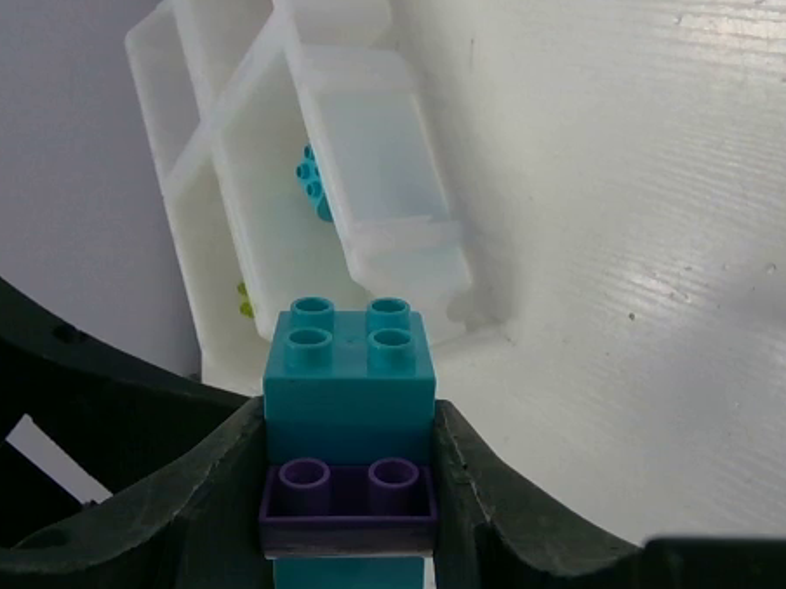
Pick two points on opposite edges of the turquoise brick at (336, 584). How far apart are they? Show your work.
True size ~ 3.0 cm
Endpoints: (275, 584), (423, 584)
Apparent size = 423 - 275 = 148 px
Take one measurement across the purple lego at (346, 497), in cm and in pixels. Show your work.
True size ~ 1.6 cm
Endpoints: (346, 467), (348, 555)
Apparent size = sqrt((348 - 346)**2 + (555 - 467)**2) = 88 px
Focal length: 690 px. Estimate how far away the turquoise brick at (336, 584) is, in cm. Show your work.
Distance = focal length * true size / apparent size = 690 * 3.0 / 148 = 14.0 cm
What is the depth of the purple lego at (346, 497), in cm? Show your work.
Distance = focal length * true size / apparent size = 690 * 1.6 / 88 = 12.5 cm
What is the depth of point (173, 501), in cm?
8.8
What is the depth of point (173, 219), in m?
0.530
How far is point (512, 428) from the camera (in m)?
0.374
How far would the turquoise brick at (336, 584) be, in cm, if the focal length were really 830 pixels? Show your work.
Distance = focal length * true size / apparent size = 830 * 3.0 / 148 = 16.8 cm
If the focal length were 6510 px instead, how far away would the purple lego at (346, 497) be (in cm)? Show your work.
Distance = focal length * true size / apparent size = 6510 * 1.6 / 88 = 118.4 cm
